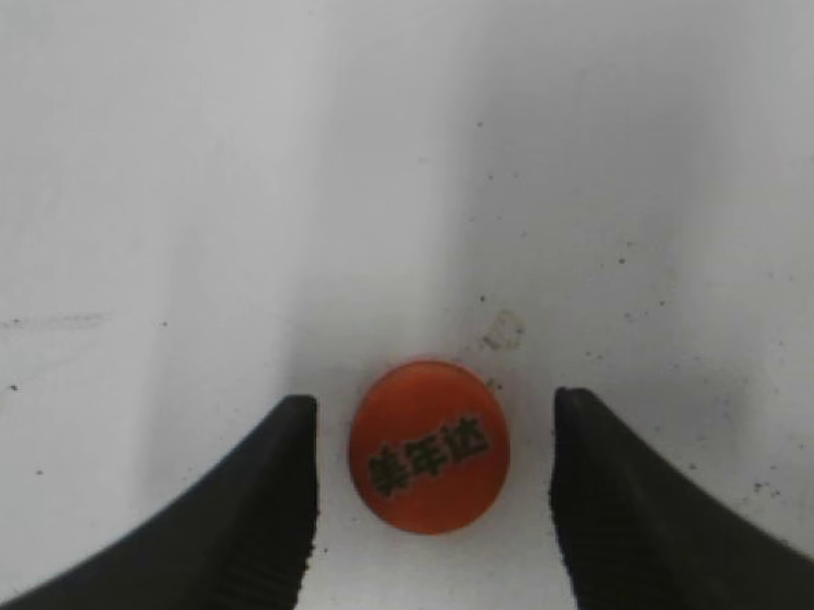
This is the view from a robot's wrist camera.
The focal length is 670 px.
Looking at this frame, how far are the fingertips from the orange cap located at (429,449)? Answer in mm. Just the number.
5
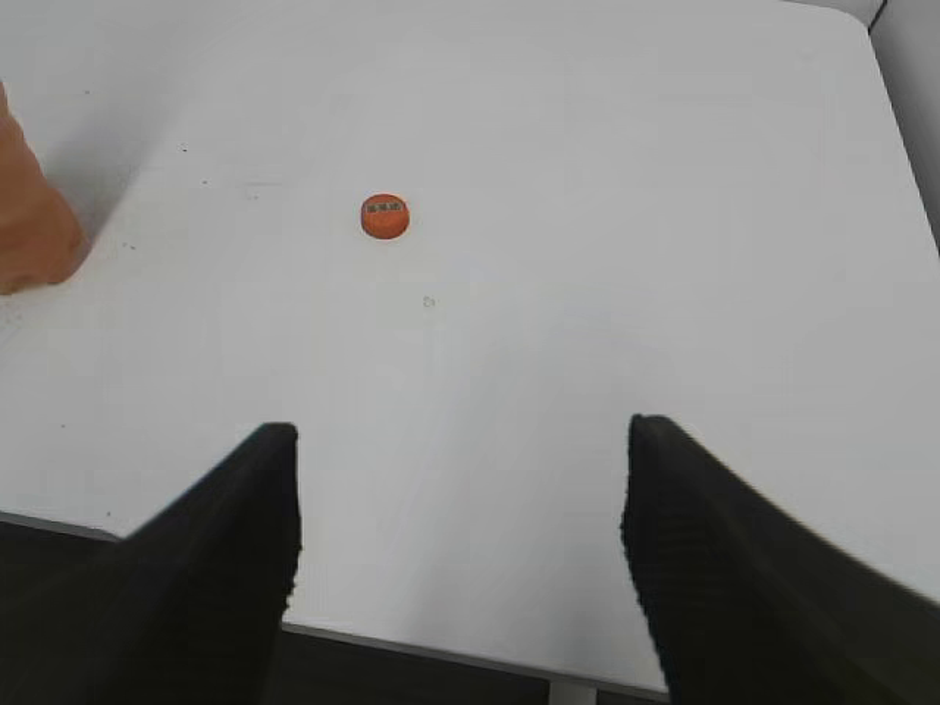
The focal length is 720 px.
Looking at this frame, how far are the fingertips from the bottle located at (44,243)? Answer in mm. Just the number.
353
